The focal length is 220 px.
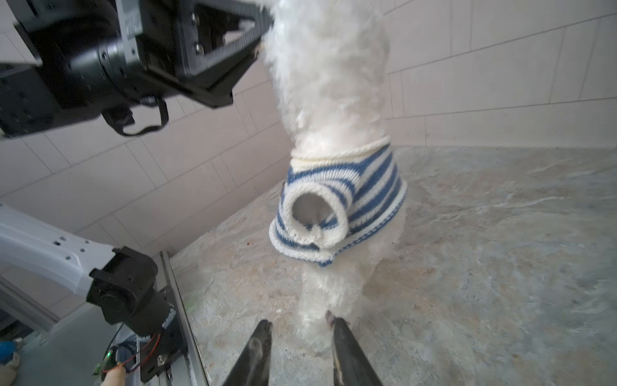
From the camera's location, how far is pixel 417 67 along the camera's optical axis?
0.57m

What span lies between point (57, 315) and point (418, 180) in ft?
3.12

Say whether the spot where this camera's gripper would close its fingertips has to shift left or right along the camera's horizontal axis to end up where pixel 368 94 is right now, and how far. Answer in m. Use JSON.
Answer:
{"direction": "right", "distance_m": 0.053}

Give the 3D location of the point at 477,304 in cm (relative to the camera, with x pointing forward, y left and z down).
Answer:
(26.4, -22.0, 10.9)

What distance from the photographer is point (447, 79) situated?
0.54 m

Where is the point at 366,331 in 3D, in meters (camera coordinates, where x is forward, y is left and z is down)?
(0.283, -0.091, 0.151)

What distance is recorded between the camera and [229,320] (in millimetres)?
377

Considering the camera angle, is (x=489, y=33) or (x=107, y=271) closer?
(x=107, y=271)

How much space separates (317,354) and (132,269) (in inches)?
12.45

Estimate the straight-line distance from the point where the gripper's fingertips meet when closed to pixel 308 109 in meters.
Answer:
0.14

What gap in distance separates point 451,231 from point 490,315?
140mm

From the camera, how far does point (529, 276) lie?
0.882 feet

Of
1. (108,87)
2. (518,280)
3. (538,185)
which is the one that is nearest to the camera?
(108,87)

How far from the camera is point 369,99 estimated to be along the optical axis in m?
0.16

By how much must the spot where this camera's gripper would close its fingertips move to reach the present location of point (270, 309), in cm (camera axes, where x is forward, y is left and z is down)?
(27.0, 4.4, 10.8)

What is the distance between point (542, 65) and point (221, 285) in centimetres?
75.1

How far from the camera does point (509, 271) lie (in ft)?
0.92

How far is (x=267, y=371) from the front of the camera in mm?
82

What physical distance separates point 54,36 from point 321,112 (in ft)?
0.82

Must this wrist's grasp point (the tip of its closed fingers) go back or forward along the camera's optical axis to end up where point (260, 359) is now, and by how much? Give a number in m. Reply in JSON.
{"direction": "back", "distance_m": 0.024}

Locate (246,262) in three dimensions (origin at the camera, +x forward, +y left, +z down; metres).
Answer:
(0.489, 0.115, 0.114)

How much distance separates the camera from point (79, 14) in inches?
7.25

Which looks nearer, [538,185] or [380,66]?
[380,66]

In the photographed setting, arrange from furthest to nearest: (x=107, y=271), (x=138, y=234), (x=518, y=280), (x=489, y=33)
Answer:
(x=138, y=234) → (x=489, y=33) → (x=107, y=271) → (x=518, y=280)

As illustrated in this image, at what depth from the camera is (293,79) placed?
15.6 centimetres

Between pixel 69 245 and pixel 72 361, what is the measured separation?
280mm
